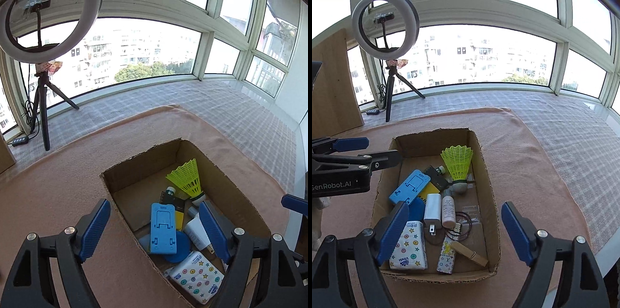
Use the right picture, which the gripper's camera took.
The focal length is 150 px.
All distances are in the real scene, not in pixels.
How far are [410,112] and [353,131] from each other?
236mm

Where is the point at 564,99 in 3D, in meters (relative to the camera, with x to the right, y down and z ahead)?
(0.559, -0.316, 0.652)

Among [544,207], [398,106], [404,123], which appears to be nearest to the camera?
[544,207]

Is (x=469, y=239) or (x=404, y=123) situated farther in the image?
(x=404, y=123)

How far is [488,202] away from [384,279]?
0.717 ft

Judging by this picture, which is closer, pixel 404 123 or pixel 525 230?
pixel 525 230

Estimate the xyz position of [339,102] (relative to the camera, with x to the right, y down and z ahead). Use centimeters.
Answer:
(-46.4, -20.5, 36.5)

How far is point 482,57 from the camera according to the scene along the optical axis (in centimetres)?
54.9

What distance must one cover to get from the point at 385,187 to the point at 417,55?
21.57 inches

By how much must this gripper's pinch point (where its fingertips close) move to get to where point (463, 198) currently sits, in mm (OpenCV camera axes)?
(4, 35, 129)

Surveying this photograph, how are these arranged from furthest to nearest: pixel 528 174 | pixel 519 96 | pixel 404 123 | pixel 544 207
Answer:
1. pixel 519 96
2. pixel 404 123
3. pixel 528 174
4. pixel 544 207

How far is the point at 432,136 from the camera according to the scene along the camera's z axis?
29.7 centimetres

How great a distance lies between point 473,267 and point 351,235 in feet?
0.778

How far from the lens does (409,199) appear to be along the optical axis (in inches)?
8.64

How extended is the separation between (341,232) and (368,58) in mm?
569

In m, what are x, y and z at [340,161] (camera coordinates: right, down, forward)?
(-0.103, 0.004, 0.087)

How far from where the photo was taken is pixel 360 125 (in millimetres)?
449

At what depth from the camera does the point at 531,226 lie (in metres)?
0.078

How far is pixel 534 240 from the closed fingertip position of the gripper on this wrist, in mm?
79

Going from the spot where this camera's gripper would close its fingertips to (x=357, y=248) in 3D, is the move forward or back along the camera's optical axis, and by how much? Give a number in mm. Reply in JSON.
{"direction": "back", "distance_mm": 79}

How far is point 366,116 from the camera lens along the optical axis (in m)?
0.500

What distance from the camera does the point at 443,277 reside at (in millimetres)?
137

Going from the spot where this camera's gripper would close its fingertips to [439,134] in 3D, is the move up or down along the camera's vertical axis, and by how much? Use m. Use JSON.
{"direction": "up", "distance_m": 0.086}

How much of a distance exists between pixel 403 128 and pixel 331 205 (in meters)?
0.305

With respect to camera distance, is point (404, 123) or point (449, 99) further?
point (449, 99)

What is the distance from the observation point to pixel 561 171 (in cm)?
30.8

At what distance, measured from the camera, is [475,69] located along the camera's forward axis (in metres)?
0.587
